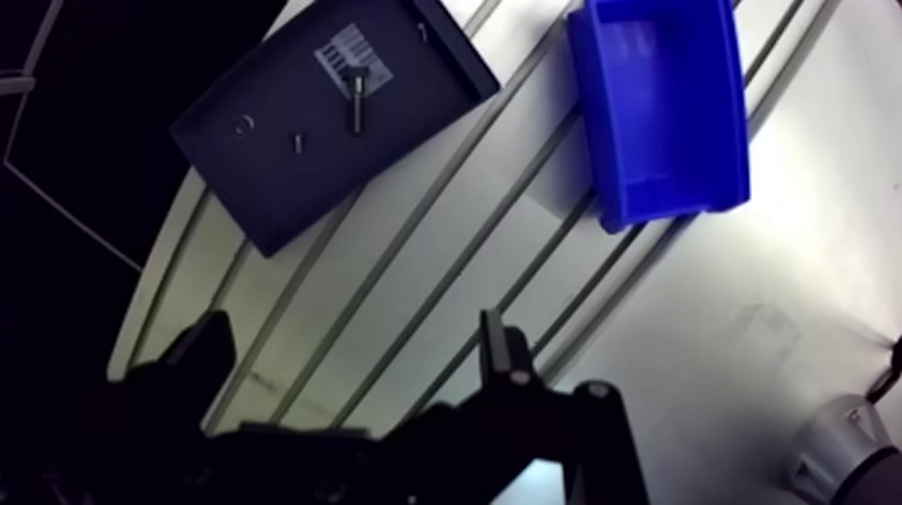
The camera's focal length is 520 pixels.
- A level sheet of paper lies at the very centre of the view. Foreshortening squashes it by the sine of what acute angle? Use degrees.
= 72
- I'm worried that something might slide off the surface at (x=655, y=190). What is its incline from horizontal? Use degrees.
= 64
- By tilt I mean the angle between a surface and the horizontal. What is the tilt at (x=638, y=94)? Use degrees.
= 1
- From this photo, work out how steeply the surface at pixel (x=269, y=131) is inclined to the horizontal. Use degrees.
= 2
